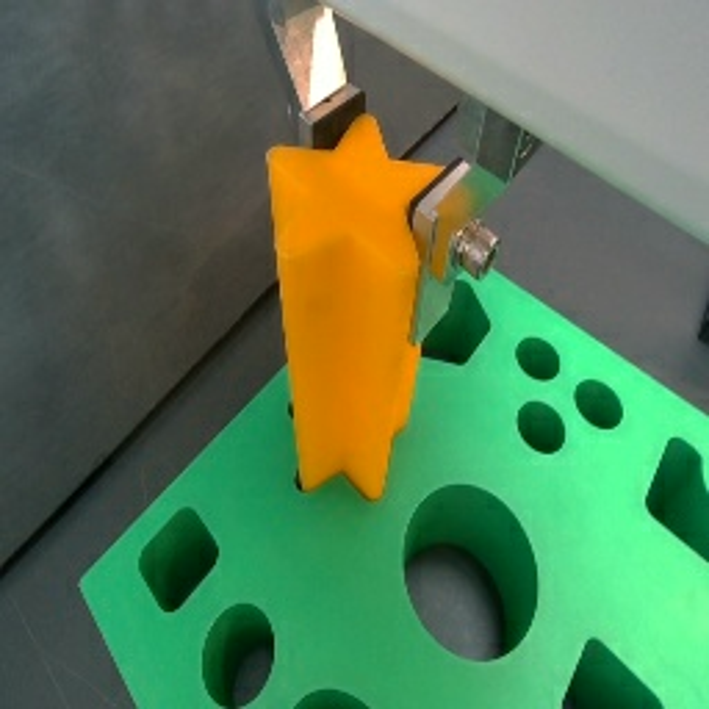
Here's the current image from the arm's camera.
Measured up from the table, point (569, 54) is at eight inches.
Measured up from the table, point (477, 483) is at two inches.
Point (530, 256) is zero inches above the table.
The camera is nine inches above the table.
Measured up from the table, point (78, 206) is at three inches.
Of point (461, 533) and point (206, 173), point (461, 533) is lower.
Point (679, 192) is seven inches above the table.
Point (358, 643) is two inches above the table.
